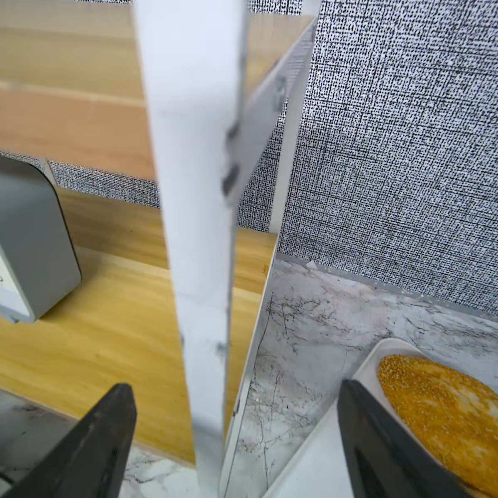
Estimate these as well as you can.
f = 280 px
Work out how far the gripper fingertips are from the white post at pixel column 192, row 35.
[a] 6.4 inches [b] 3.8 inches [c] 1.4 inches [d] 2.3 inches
b
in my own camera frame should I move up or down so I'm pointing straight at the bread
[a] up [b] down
b
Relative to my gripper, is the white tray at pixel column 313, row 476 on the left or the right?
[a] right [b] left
a
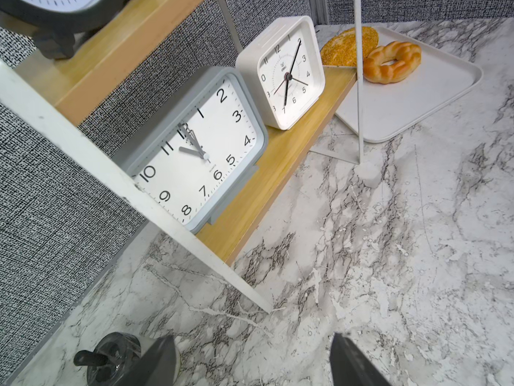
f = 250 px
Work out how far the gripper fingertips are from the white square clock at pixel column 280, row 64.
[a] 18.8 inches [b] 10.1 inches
b
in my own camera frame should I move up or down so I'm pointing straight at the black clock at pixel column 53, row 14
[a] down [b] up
b
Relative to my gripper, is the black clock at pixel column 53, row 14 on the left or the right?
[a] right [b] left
b
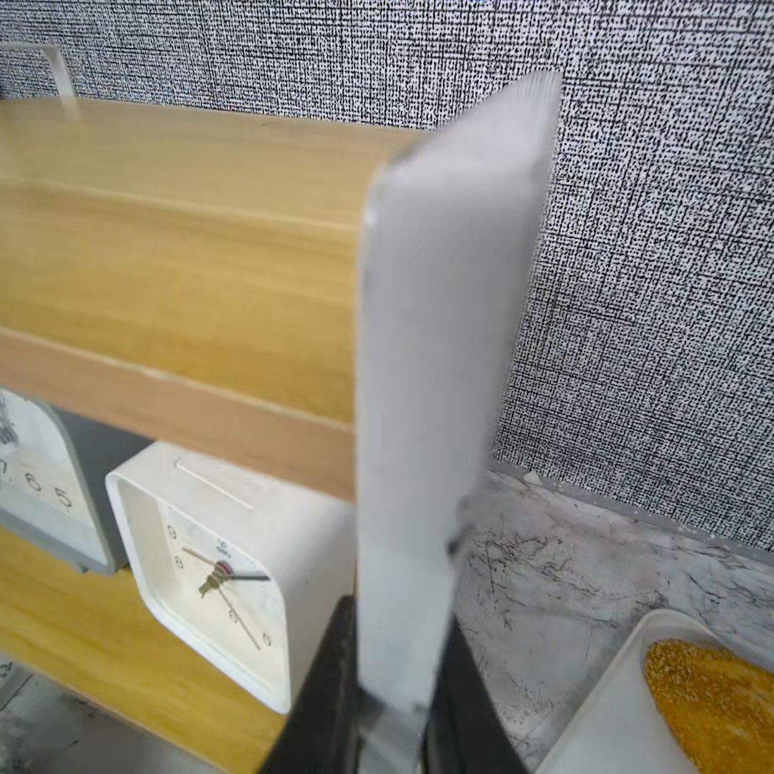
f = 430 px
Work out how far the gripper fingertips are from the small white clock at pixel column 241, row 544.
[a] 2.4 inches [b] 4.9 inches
a
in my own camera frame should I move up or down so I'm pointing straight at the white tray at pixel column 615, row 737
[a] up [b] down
b
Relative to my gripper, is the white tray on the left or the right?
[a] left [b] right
b
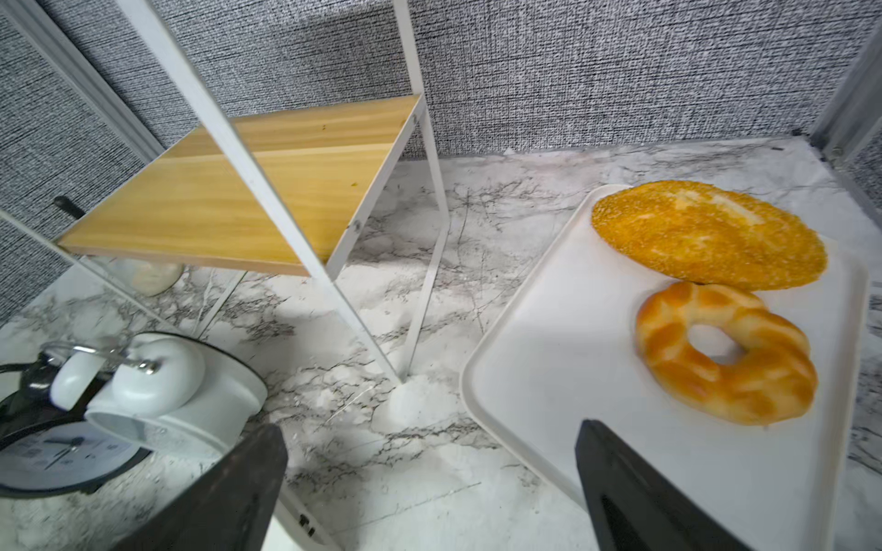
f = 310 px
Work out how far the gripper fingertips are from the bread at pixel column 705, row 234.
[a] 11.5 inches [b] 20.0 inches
a
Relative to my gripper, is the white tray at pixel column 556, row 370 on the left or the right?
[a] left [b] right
b
